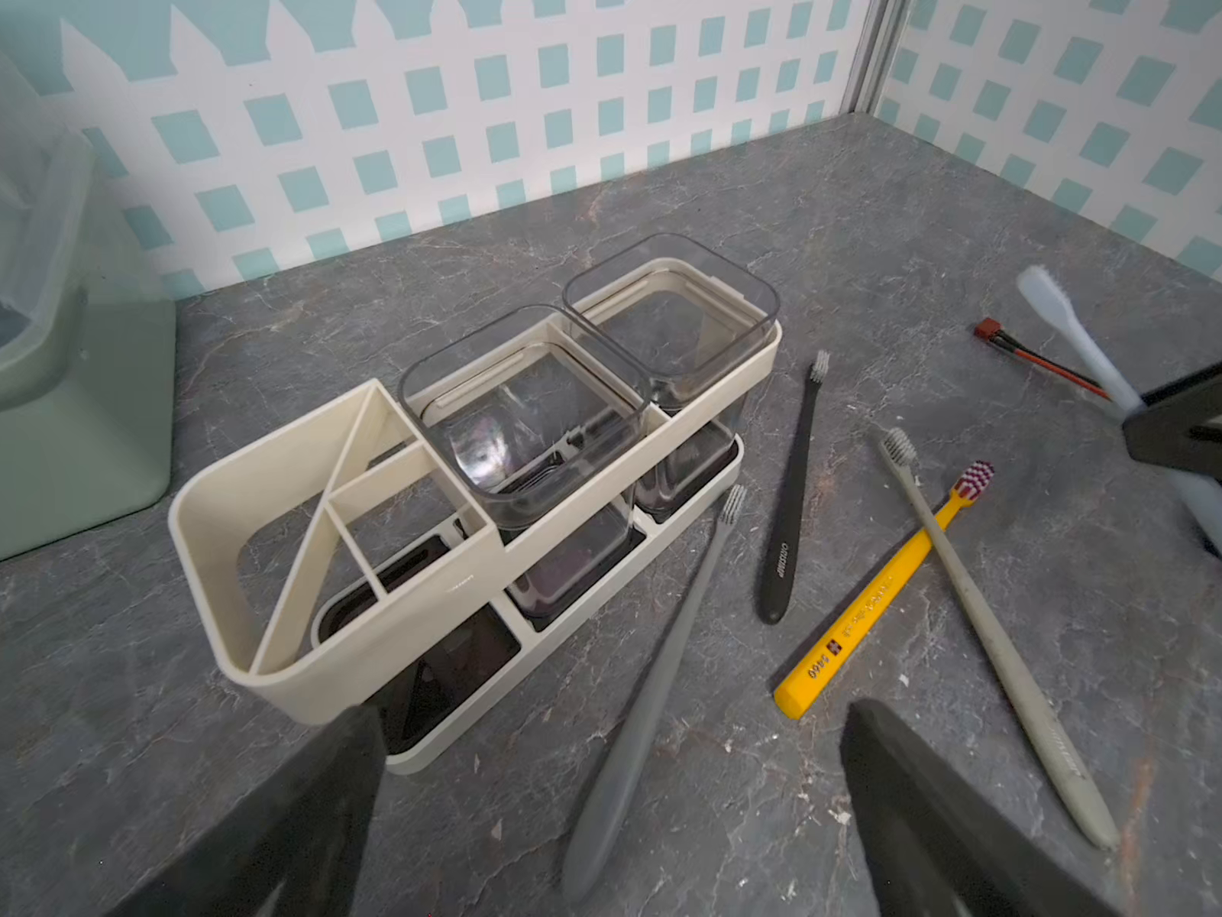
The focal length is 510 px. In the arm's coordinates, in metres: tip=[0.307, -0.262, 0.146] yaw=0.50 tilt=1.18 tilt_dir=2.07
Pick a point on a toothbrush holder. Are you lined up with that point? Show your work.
Toothbrush holder: pixel (346, 666)
Where the gripper would land if lowered vertically: (612, 828)
Error right in the image ~ -0.069 m
Error up in the image ~ 0.022 m
Image right, in the arm's axes = (cos(yaw), sin(yaw)) = (cos(0.50), sin(0.50)) = (0.878, 0.479)
Image up, in the arm's axes = (-sin(yaw), cos(yaw)) = (-0.479, 0.878)
Move = error right * image right + error up * image up = -0.069 * (0.878, 0.479) + 0.022 * (-0.479, 0.878) = (-0.071, -0.014) m
Goal = tip + move = (0.307, -0.262) + (-0.071, -0.014) = (0.236, -0.276) m
Distance to move = sqrt((-0.071)**2 + (-0.014)**2) = 0.072 m
Lined up (within 0.02 m)? 0.072 >= 0.02, so no
